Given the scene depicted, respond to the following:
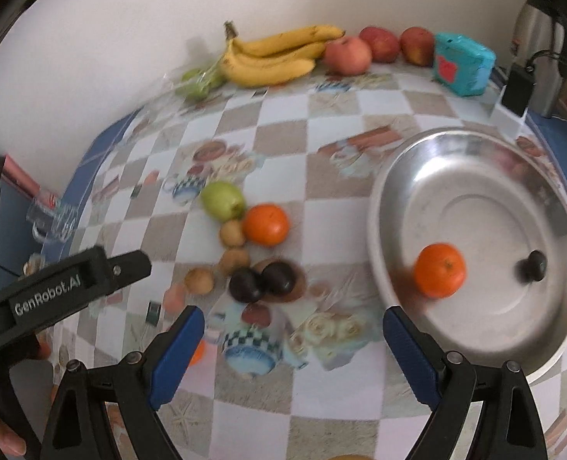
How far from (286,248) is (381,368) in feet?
0.41

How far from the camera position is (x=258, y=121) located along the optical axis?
0.29 metres

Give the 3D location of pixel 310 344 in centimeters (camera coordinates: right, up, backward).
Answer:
(2.0, -8.4, -15.9)

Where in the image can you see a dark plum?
[531, 266]

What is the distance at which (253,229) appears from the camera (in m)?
0.19

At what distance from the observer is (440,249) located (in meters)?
0.14

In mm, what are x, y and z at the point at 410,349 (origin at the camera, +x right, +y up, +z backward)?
(49, -46, -74)

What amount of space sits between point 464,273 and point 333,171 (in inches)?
5.94

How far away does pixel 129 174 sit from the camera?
0.34 m

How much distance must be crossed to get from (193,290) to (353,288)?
0.13 metres

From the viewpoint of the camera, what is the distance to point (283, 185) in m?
0.23

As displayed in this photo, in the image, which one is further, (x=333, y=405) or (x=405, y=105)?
(x=405, y=105)

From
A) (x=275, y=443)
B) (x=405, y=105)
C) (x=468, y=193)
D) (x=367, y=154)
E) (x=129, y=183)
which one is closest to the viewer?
(x=275, y=443)

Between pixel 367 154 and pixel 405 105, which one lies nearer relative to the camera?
pixel 367 154

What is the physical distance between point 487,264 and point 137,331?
13.49 inches

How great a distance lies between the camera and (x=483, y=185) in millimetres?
172

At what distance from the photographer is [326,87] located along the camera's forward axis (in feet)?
0.96

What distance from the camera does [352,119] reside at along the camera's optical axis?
252 millimetres
